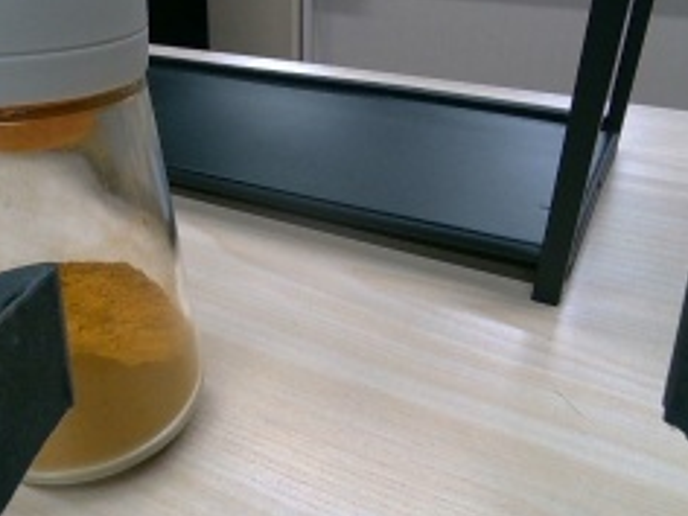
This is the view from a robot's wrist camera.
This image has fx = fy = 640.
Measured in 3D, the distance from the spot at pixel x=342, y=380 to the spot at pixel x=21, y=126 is 14 cm.
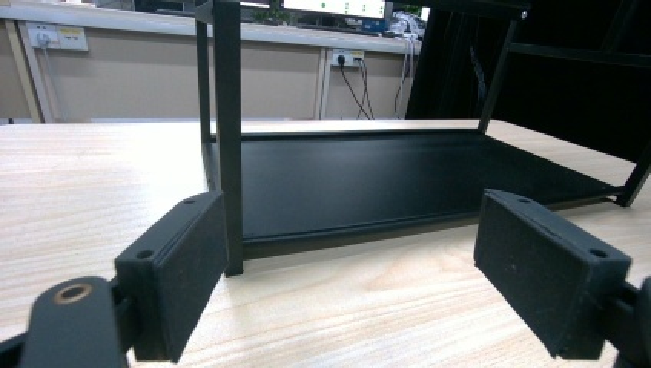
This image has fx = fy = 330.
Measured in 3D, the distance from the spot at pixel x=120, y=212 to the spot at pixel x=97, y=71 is 127 cm.
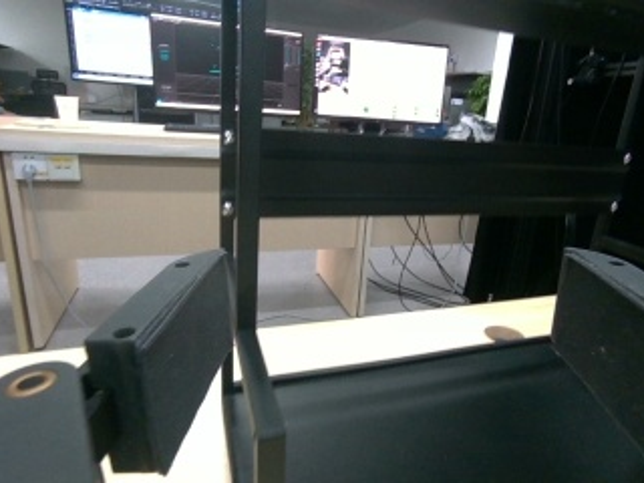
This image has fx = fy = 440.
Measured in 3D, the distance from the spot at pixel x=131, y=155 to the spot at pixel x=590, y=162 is 126 cm.
